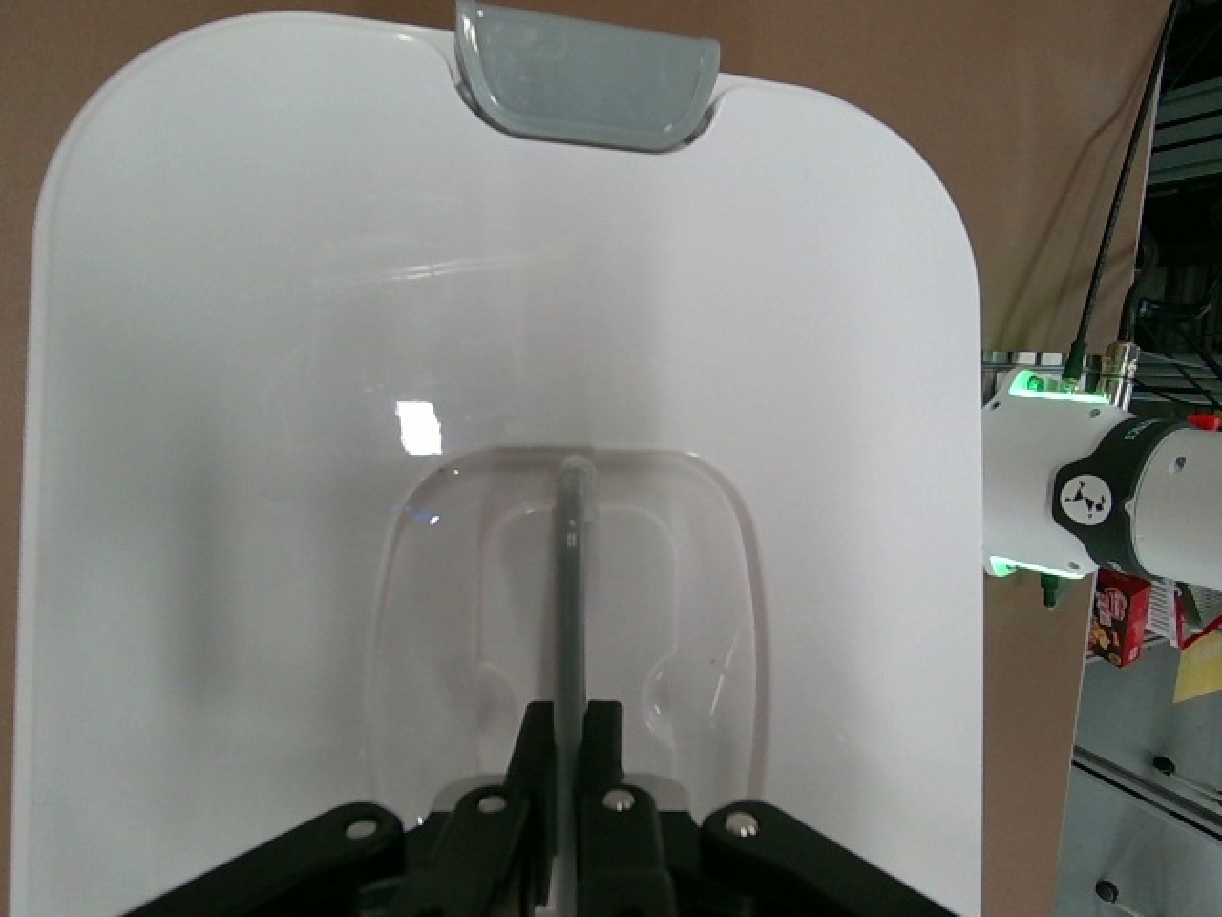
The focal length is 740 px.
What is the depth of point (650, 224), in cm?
20.0
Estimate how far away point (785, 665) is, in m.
0.212
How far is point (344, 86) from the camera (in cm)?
16.8
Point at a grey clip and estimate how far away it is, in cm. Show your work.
Position in the image: (548, 77)
Edge pixels: (459, 62), (707, 103)
Apparent size = sqrt((707 - 459)^2 + (103 - 62)^2) = 251 px
Physical size ≈ 6.2 cm
Distance from the camera = focal length * physical size / apparent size = 740 * 6.2 / 251 = 18.3 cm
